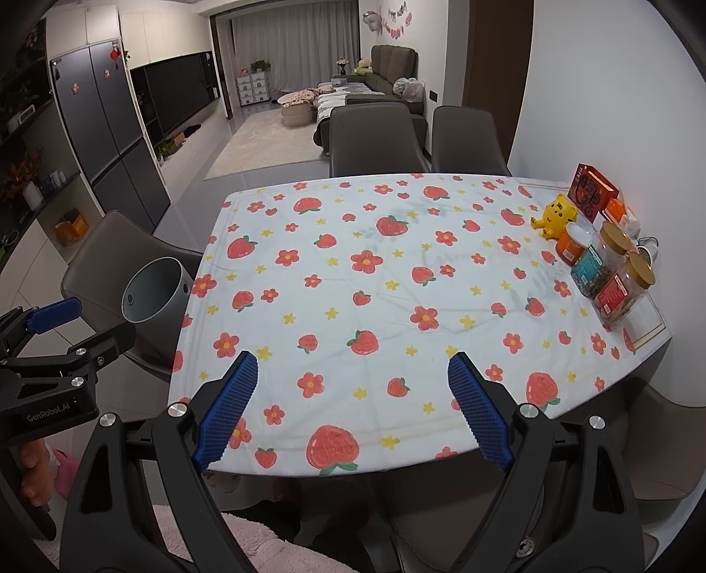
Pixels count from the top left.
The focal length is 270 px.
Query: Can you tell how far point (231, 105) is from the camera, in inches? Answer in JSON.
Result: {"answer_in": 168.1}
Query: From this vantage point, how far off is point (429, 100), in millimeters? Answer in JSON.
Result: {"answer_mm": 2105}
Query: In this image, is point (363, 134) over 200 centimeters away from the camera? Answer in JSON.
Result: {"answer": false}
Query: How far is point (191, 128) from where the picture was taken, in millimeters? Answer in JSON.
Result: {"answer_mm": 3157}
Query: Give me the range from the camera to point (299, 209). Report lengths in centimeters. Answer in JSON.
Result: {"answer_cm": 72.7}
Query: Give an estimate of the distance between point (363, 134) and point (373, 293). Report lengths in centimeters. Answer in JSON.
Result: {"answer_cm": 88.5}
